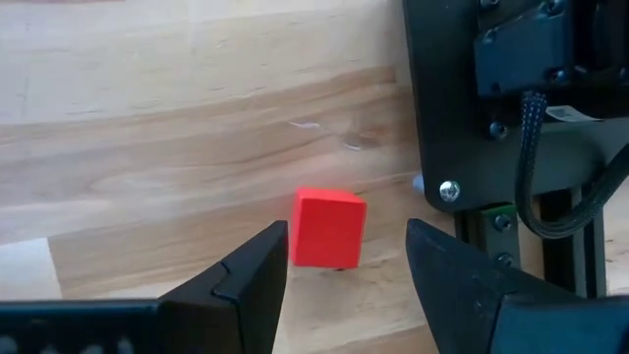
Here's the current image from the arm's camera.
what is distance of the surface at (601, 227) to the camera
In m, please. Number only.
0.190
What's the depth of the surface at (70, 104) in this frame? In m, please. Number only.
0.148
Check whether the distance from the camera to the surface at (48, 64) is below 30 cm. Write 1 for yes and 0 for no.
1
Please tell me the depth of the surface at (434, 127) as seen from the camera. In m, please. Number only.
0.154
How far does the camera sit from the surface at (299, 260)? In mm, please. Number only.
144
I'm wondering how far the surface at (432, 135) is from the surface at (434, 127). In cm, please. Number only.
0.4
